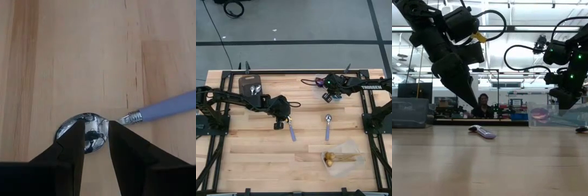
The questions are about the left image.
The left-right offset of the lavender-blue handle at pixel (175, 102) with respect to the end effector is 7.6 cm to the right.
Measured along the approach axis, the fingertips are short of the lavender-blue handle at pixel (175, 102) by 5.9 cm.
